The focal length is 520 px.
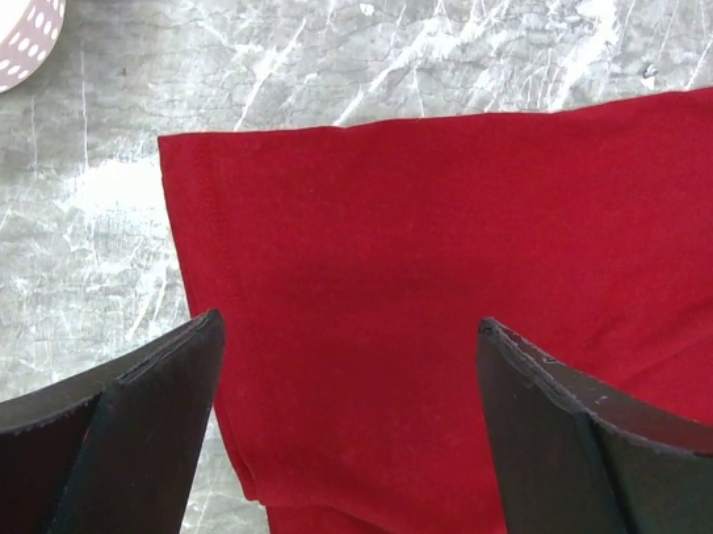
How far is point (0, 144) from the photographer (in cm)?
24.4

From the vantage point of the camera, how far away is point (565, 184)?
0.295 metres

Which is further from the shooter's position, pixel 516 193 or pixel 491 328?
pixel 516 193

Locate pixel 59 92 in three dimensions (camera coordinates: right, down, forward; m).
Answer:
(-0.142, -0.084, 0.247)

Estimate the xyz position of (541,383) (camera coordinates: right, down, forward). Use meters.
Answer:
(0.034, 0.022, 0.094)

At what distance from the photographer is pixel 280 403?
27.2 centimetres

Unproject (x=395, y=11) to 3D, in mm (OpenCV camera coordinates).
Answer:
(21, -138, 275)

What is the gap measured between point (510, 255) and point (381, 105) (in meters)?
0.110

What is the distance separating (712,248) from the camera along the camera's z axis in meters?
0.314

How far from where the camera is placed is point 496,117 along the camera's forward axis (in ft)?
0.940

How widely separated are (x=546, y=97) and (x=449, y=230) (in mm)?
98

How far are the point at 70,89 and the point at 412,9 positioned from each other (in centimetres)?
17.9

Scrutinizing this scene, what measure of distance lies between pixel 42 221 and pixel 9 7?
0.366ft

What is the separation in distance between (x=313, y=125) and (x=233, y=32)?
6.1 cm

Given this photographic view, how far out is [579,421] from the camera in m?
0.076

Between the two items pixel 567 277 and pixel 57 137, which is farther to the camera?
pixel 567 277

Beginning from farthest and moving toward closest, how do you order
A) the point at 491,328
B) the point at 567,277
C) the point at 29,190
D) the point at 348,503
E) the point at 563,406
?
the point at 567,277 > the point at 348,503 > the point at 29,190 > the point at 491,328 > the point at 563,406

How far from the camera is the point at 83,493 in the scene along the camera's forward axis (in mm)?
79

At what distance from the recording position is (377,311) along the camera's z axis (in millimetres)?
279

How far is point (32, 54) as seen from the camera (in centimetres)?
21.8

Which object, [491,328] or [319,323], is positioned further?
[319,323]

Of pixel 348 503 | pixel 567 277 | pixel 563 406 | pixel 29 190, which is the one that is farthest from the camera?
pixel 567 277
